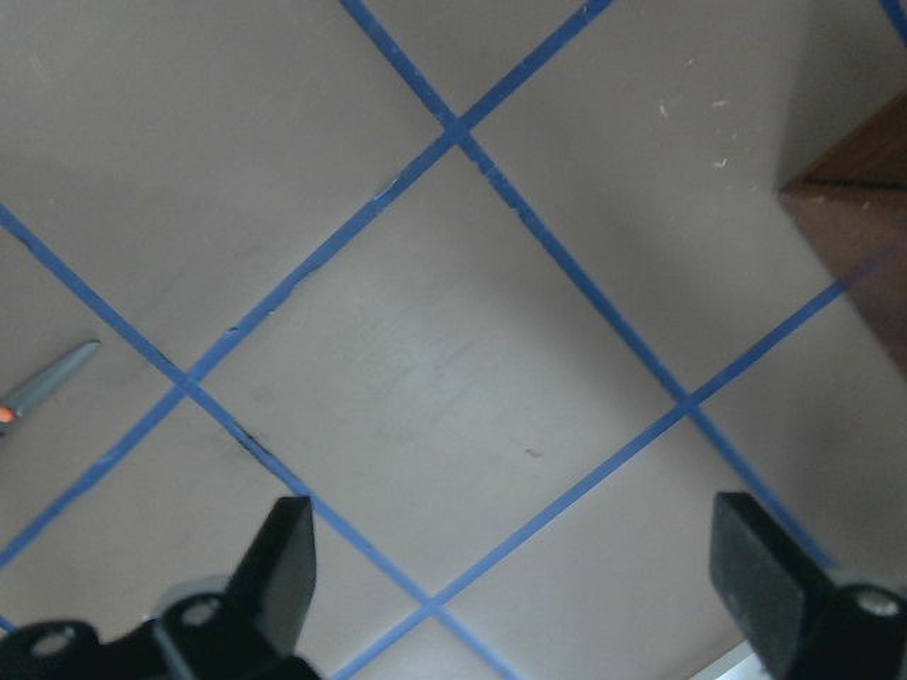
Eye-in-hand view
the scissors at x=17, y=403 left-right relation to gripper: Left
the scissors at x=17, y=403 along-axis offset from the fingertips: 268 mm
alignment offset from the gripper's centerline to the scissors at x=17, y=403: Left: 317 mm, then down: 63 mm
